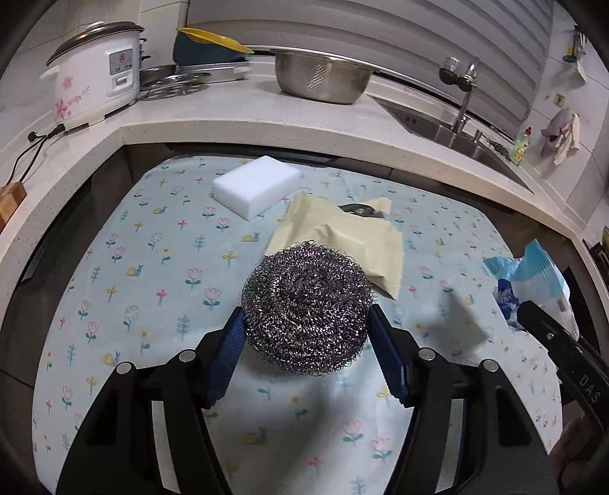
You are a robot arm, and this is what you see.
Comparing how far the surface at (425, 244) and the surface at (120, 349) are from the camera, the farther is the surface at (425, 244).
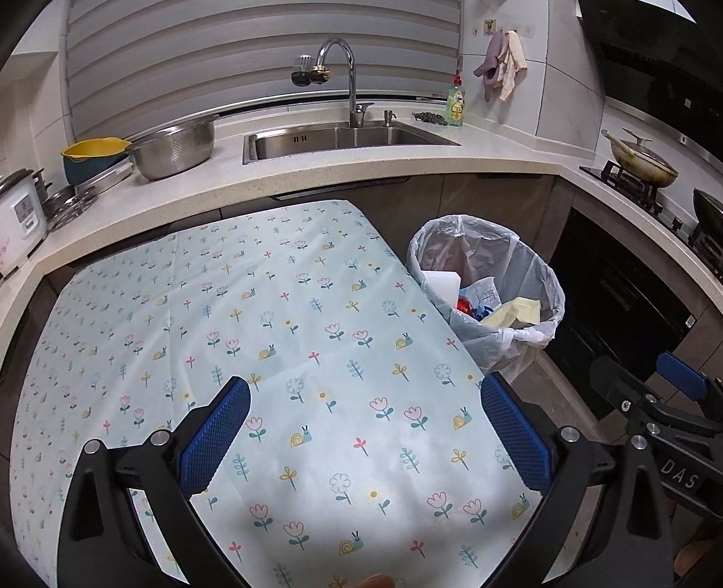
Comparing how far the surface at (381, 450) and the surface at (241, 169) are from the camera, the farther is the surface at (241, 169).
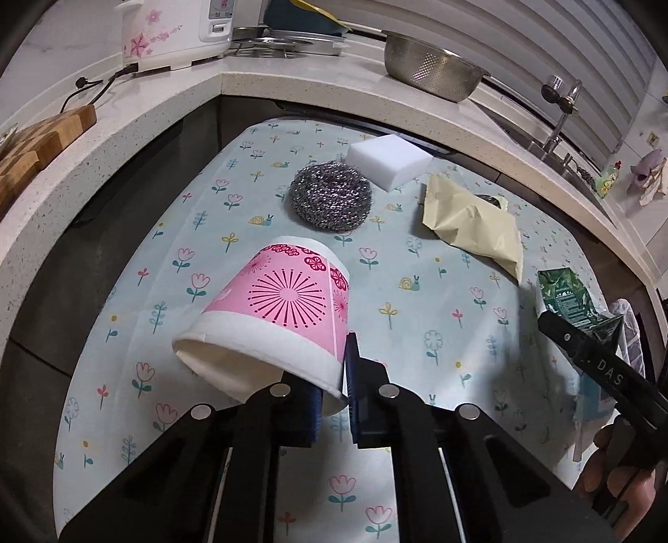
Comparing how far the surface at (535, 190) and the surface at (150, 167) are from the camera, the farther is the surface at (535, 190).
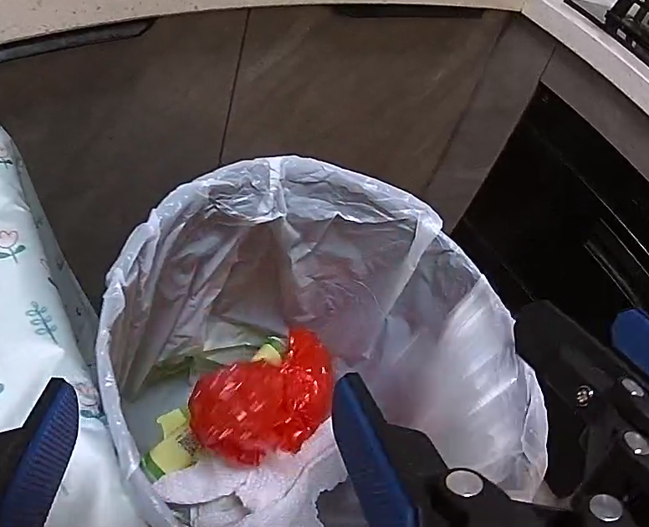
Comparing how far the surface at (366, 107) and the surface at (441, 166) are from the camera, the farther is the surface at (441, 166).
